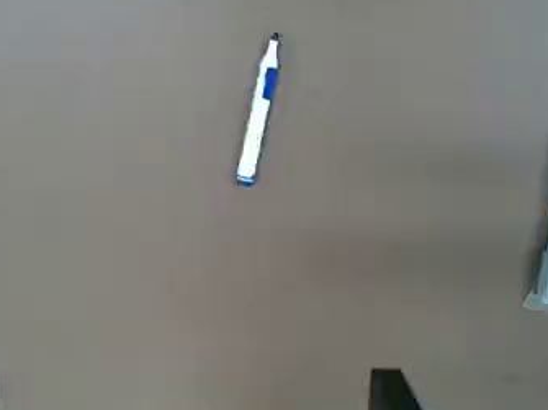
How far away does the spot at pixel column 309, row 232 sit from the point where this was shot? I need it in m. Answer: 0.590 metres or so.
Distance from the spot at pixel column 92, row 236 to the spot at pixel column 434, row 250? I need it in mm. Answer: roughly 316 millimetres
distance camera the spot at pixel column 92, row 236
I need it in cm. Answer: 58.7 centimetres or so.
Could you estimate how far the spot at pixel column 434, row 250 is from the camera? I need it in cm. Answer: Its depth is about 59.6 centimetres.
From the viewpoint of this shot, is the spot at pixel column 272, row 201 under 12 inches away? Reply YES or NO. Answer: NO
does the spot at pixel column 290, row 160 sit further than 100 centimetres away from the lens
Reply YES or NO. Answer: NO
